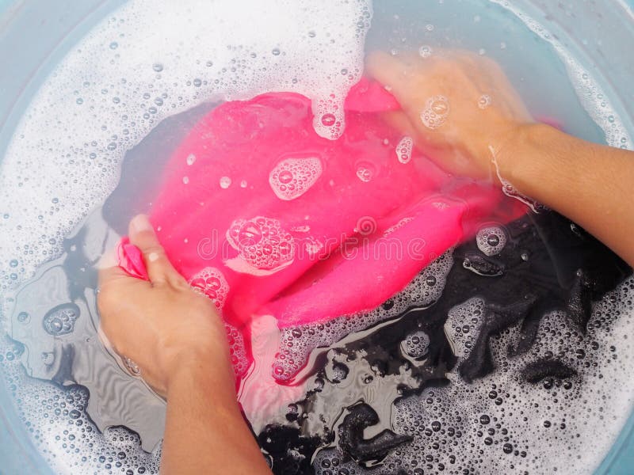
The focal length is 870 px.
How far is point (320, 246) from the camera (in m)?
0.786
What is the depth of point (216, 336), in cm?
71.2
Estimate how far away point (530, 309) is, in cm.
78.8
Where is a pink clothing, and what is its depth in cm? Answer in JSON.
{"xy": [308, 210], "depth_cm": 79.0}
